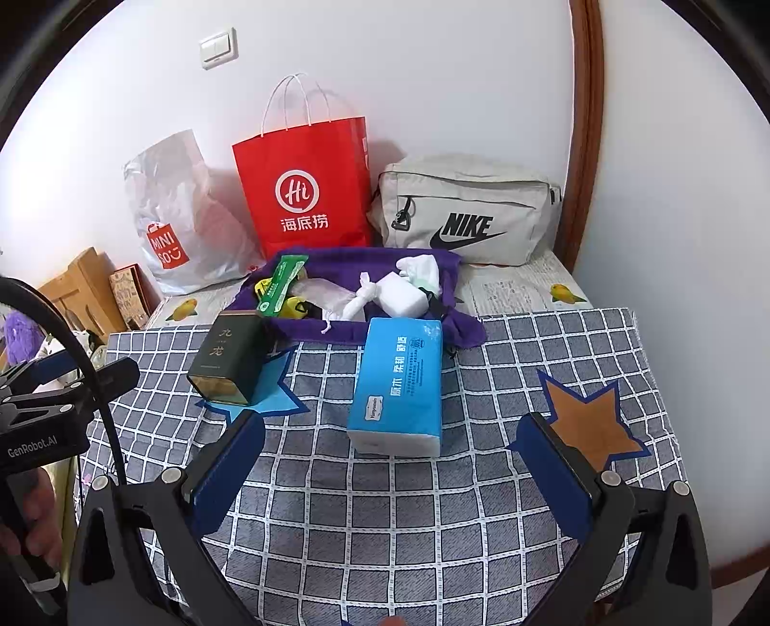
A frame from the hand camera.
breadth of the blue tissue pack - 9 cm.
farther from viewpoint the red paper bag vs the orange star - The red paper bag.
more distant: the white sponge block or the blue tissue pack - The white sponge block.
